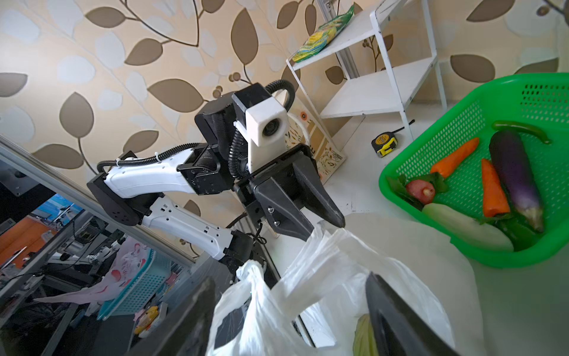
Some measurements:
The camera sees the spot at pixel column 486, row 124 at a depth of 47.1 cm.
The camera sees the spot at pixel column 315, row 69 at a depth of 82.5 cm.
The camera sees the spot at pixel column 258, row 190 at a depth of 20.7 cm.
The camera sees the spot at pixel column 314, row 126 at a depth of 65.4 cm.
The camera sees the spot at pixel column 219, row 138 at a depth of 26.8 cm.
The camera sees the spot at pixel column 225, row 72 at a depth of 69.0 cm.
